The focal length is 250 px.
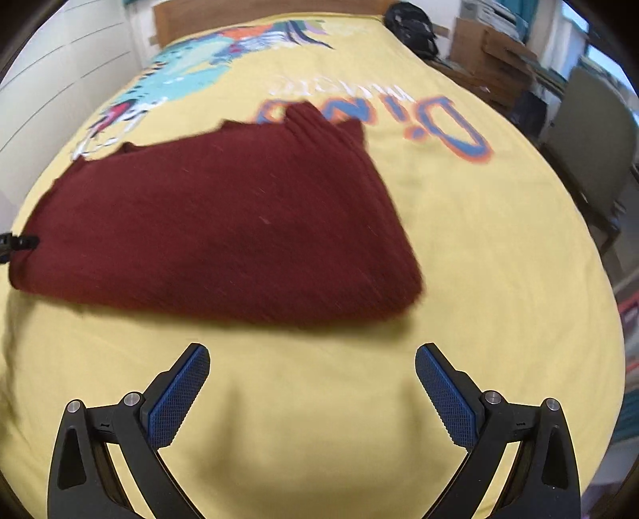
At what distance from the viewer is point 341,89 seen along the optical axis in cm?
34.3

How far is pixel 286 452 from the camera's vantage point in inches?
4.73

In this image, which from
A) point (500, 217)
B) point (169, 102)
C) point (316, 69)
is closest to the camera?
point (500, 217)

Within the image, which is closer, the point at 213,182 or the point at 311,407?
the point at 311,407

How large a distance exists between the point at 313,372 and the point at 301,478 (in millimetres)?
71

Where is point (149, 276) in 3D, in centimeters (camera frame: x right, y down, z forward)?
(-12.1, 0.2, 15.2)

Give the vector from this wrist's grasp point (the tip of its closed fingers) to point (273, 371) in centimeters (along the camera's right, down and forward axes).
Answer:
(-2.7, 2.4, 1.5)

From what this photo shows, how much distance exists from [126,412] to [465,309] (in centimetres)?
20.3

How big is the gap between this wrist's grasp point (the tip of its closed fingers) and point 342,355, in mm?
28

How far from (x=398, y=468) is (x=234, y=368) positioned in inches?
4.87

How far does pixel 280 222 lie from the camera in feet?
0.530

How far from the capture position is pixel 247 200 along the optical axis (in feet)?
0.556

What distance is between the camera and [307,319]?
150 millimetres

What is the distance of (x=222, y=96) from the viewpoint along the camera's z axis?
1.127 ft

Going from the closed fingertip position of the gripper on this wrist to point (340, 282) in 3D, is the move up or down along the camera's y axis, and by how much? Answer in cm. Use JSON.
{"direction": "up", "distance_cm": 3.1}

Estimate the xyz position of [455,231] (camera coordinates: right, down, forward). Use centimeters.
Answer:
(12.3, -3.7, 19.2)

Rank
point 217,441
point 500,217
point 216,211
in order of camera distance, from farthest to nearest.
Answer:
point 500,217 > point 216,211 > point 217,441

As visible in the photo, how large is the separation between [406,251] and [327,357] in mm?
80

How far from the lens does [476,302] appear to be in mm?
161

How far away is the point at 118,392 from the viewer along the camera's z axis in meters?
0.130

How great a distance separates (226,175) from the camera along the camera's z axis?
17.9 centimetres

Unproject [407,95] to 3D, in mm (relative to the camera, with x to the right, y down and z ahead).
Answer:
(173, -334, 354)

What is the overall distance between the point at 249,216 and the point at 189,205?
2.11 inches

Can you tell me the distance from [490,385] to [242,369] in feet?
0.567

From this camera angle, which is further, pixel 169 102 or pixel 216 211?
pixel 169 102

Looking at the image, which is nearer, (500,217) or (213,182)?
(213,182)

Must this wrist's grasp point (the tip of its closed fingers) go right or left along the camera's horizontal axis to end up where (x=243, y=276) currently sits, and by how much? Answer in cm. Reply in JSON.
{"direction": "left", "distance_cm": 4.7}
